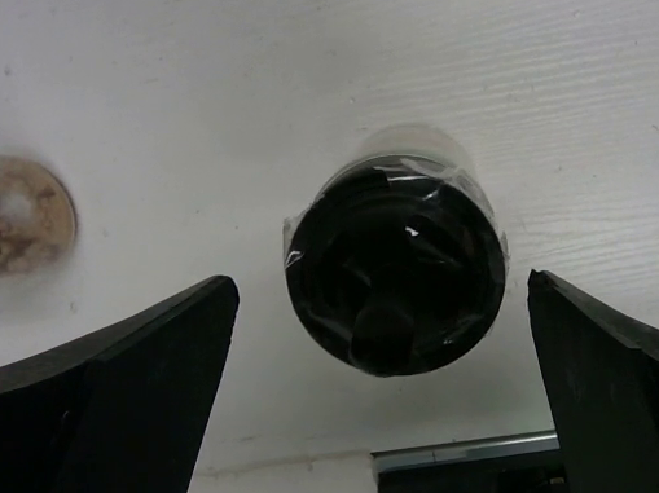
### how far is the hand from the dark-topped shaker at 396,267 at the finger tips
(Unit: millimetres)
20 millimetres

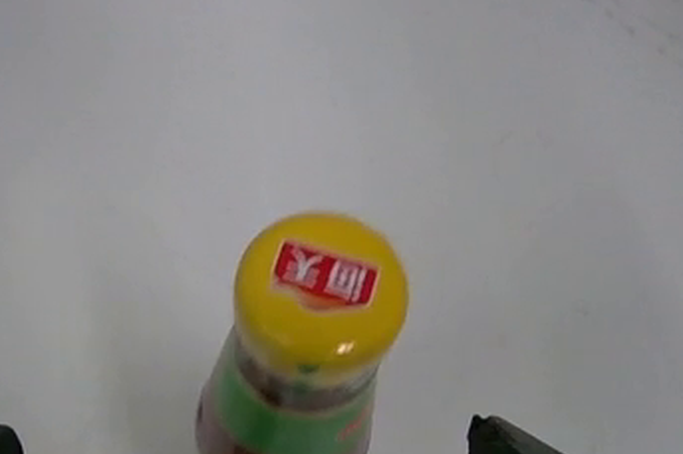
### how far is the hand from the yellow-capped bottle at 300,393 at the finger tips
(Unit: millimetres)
18 millimetres

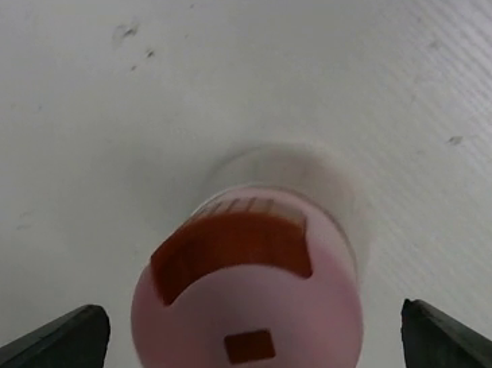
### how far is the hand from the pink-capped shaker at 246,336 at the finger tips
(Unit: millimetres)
44 millimetres

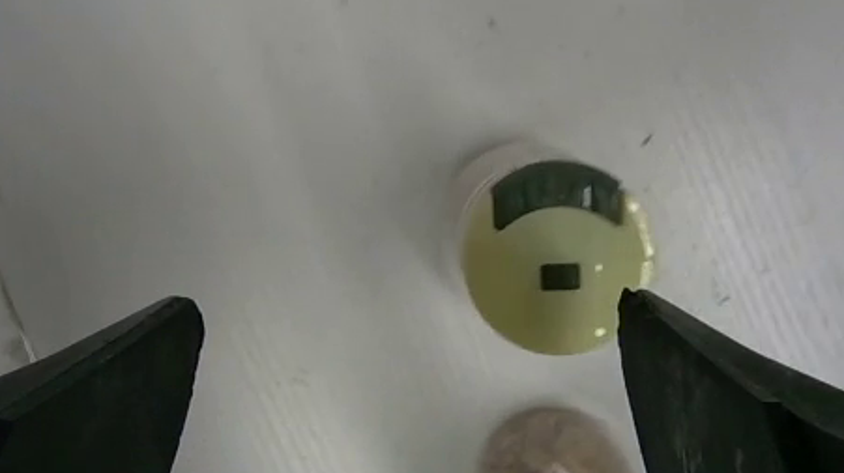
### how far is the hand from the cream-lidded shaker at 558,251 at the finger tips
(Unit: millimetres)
45 millimetres

